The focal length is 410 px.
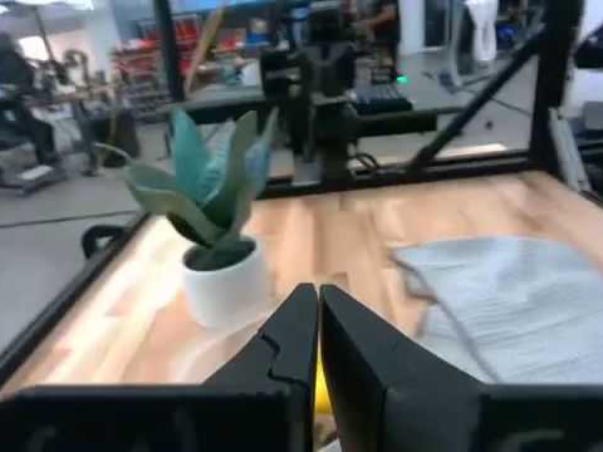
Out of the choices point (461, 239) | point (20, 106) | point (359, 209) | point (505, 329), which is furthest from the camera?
point (20, 106)

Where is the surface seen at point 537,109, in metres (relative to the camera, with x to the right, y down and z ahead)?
(0.384, -0.190, 0.683)

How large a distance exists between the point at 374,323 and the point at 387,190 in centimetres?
61.2

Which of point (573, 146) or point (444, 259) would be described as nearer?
point (444, 259)

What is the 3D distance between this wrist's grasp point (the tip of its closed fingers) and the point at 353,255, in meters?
0.407

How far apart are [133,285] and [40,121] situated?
3.857m

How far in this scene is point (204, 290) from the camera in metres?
0.418

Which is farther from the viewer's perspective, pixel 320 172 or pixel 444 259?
pixel 320 172

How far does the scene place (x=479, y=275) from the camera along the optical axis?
0.428 m

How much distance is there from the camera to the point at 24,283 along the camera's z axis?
7.600 feet

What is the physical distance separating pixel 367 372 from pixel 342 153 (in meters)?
0.645

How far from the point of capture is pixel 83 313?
1.528 ft

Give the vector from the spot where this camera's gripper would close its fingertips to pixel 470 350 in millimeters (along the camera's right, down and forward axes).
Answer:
(139, 86, 242)

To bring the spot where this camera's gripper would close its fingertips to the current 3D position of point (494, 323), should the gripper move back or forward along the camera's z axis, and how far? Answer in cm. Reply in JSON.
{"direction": "forward", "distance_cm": 26.3}

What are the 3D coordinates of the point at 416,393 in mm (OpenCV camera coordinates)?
(14, 20, 50)

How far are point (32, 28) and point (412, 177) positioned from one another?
4612 millimetres

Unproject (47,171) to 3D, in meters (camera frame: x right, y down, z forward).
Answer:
(-2.394, -0.515, 3.686)

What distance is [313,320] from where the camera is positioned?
0.081 metres

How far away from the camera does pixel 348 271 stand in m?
0.479

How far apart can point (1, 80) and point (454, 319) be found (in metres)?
4.901

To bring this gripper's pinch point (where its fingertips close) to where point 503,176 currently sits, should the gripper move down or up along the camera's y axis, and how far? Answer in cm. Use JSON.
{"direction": "up", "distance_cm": 10.0}

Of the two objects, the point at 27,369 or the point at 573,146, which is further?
the point at 573,146

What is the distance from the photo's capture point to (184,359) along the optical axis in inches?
14.97

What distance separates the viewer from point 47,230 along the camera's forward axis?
304.1 cm

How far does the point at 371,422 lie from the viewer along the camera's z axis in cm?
6.3

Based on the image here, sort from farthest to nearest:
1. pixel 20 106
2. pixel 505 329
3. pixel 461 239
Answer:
pixel 20 106 > pixel 461 239 > pixel 505 329

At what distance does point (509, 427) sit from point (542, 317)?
39.5 cm
